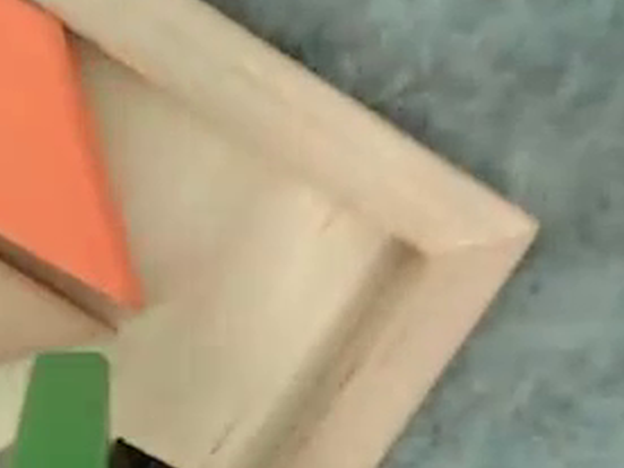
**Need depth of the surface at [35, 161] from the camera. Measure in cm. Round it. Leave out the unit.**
12

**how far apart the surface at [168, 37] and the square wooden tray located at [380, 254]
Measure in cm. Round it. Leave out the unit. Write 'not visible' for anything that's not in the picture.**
3

